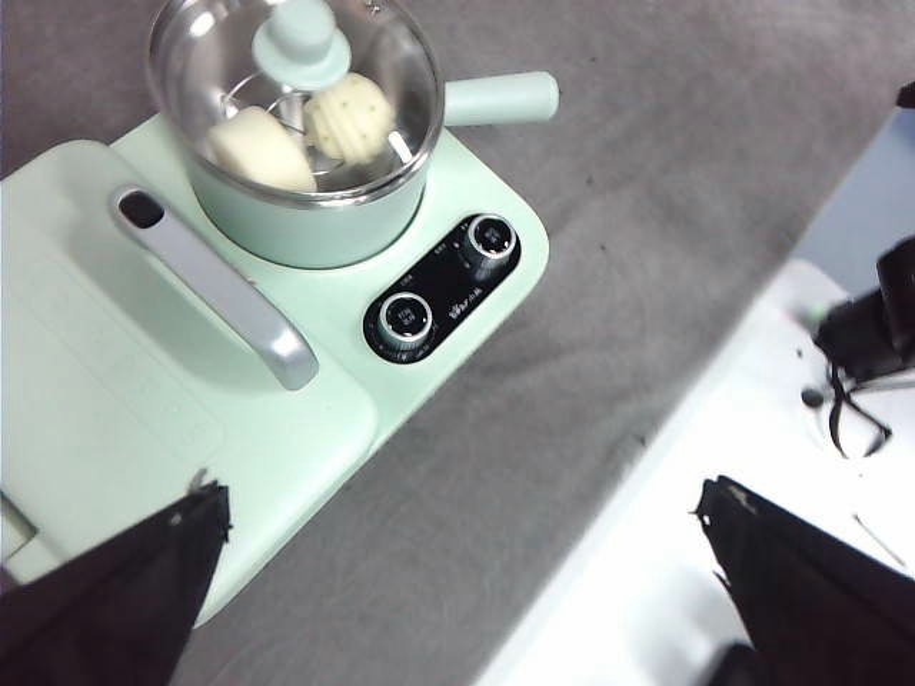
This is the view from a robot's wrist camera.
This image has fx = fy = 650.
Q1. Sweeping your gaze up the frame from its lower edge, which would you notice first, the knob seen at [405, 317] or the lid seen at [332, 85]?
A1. the knob

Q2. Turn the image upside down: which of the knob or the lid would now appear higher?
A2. the knob

